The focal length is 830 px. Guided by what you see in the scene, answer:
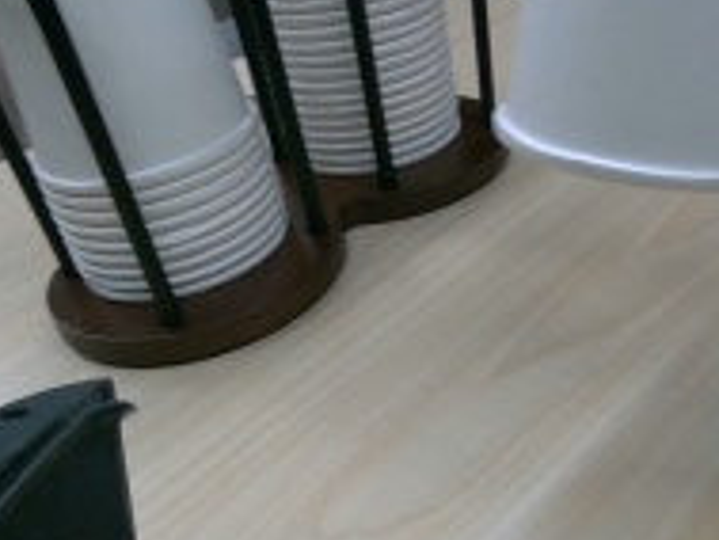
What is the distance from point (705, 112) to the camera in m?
0.13

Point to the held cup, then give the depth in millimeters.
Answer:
(694,32), 130 millimeters

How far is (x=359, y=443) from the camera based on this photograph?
8.84 inches

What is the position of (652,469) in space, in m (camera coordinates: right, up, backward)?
(0.073, -0.049, -0.195)

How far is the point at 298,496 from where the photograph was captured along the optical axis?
213 millimetres

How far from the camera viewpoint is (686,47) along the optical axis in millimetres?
131

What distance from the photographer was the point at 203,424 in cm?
24.6

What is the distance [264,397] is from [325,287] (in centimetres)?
5.3

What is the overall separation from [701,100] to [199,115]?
169mm

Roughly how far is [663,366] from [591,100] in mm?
111

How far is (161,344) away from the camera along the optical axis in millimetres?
268

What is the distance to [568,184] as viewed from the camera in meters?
0.33

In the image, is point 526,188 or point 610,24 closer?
point 610,24

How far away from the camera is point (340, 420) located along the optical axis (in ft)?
0.77

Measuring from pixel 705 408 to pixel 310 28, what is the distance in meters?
0.19

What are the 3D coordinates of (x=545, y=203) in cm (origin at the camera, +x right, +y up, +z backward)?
(7.3, 2.6, -31.8)

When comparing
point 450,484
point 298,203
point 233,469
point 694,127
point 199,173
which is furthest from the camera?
point 298,203

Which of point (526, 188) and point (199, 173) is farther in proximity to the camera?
point (526, 188)
